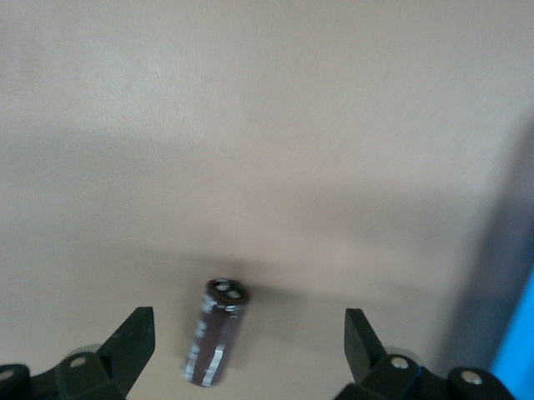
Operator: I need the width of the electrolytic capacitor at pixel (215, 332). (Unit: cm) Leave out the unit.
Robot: 2.6
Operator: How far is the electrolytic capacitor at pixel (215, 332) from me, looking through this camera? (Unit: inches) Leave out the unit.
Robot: 7.7
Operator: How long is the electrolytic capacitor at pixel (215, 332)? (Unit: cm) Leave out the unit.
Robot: 6.8
